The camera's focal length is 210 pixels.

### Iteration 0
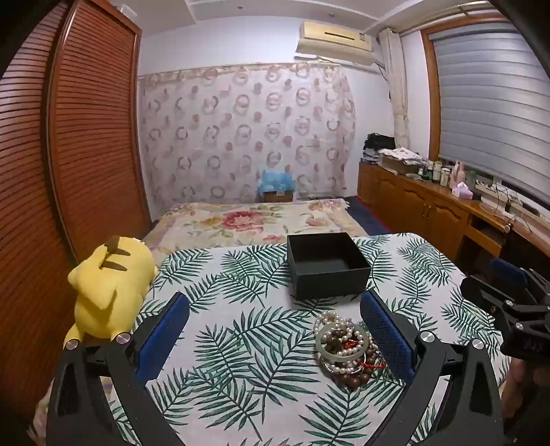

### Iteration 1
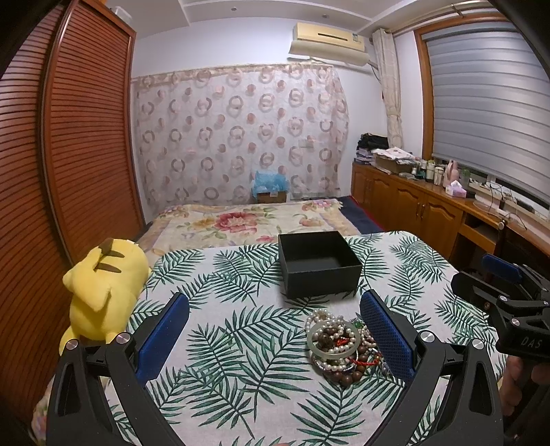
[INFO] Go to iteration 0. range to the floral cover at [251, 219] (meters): 1.33
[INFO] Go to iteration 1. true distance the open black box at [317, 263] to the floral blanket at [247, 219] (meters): 0.96
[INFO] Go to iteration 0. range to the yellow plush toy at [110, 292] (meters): 0.43
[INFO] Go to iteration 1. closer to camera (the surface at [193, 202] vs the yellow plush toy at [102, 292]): yellow plush toy at [102, 292]
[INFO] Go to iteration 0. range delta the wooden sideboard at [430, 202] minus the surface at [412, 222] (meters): -0.23
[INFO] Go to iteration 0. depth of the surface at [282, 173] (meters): 2.19
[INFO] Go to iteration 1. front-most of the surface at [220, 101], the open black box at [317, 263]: open black box at [317, 263]
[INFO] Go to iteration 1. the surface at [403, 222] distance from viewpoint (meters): 1.54
